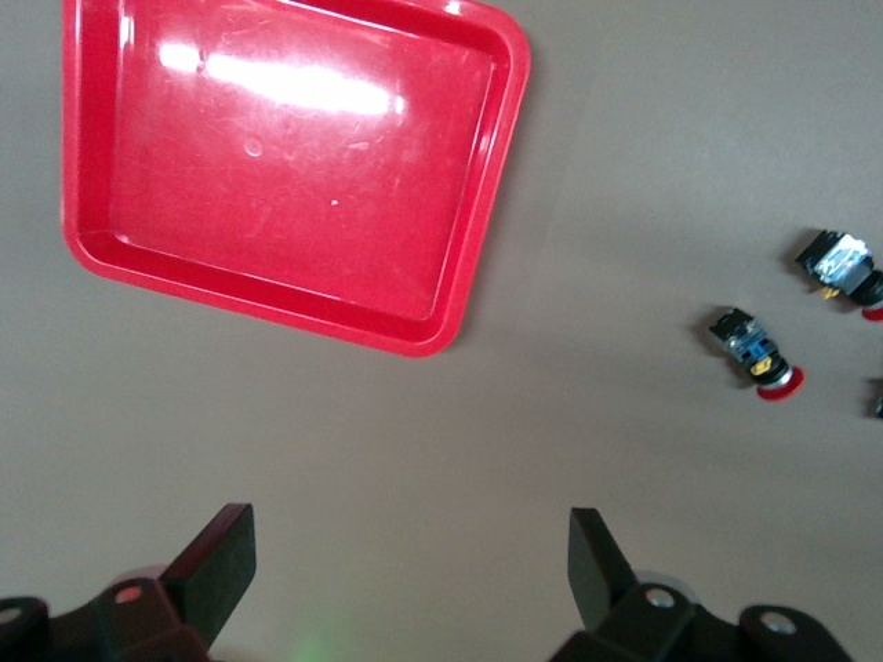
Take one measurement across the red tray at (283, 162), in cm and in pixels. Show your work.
Real size ≈ 34.2 cm
Edge pixels: (64, 177), (500, 177)
Size in pixels = 500 - 64 = 436 px
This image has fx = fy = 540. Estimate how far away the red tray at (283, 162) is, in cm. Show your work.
Distance from the camera = focal length * real size / size in pixels = 540 * 34.2 / 436 = 42.4 cm
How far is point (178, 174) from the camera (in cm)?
43.7
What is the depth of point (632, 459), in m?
0.504
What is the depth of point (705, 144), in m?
0.409
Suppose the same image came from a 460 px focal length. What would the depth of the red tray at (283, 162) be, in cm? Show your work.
Distance from the camera = focal length * real size / size in pixels = 460 * 34.2 / 436 = 36.1 cm
